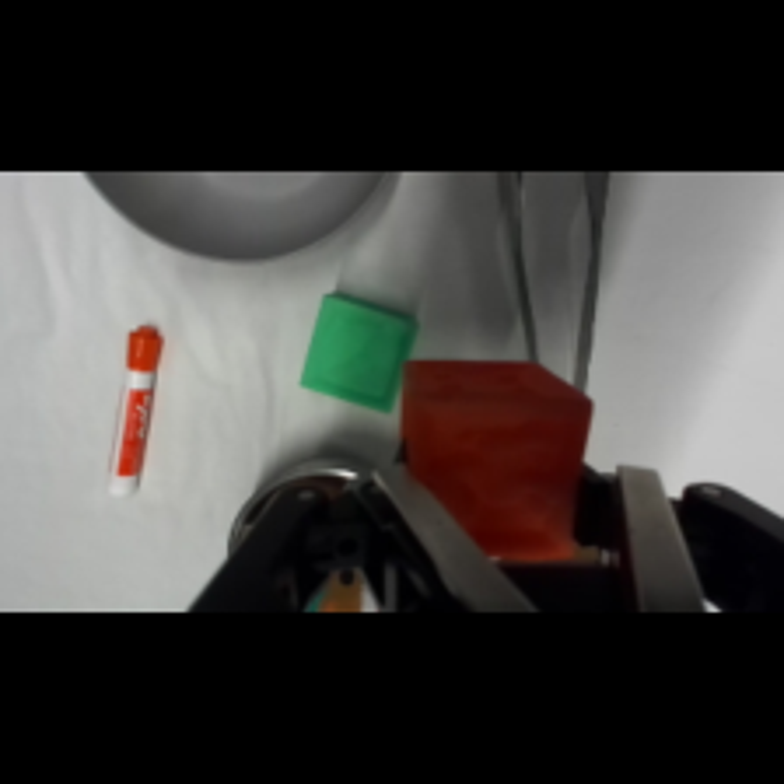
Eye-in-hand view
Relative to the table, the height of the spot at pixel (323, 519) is 19 cm.
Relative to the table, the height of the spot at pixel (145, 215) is 5 cm.
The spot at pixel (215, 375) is 0 cm above the table.
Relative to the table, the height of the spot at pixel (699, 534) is 20 cm.
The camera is 29 cm above the table.
